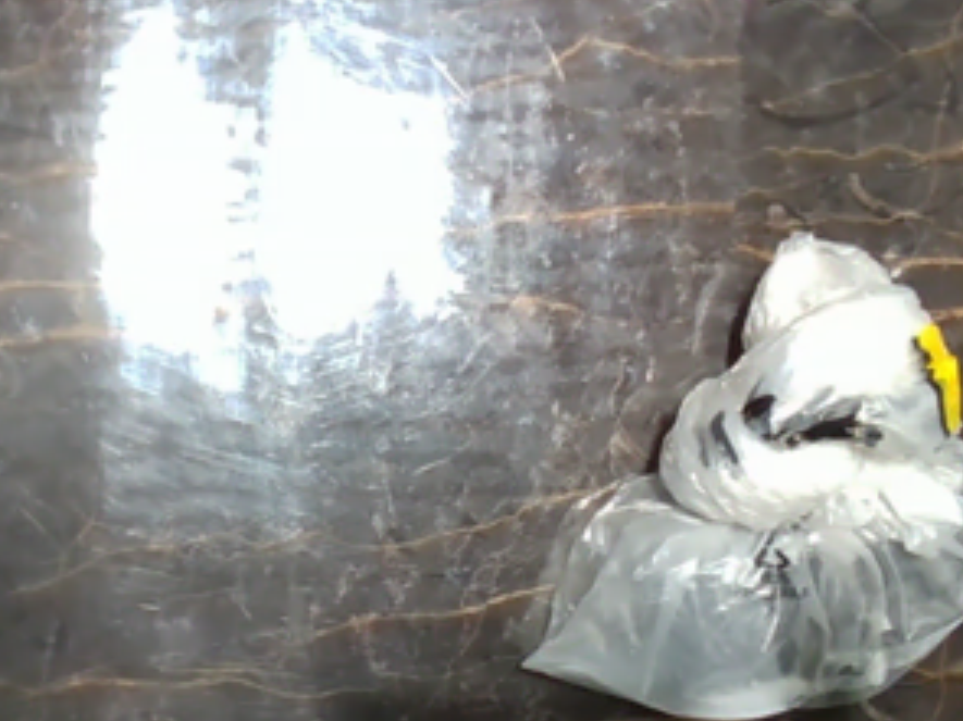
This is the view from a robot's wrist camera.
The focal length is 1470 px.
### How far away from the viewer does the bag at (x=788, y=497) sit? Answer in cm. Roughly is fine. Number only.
36

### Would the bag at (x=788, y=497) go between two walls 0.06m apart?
No

